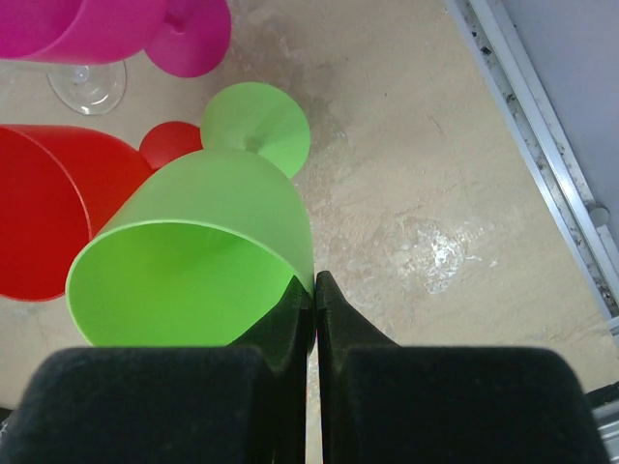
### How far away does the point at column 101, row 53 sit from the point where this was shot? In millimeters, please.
165 millimeters

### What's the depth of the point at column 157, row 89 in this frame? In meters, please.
0.306 meters

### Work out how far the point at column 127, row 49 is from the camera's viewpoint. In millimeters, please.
178 millimeters

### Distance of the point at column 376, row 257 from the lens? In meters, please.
0.332 meters

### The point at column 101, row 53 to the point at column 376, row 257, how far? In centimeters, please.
24.4 centimeters

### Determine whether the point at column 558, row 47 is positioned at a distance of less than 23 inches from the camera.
Yes

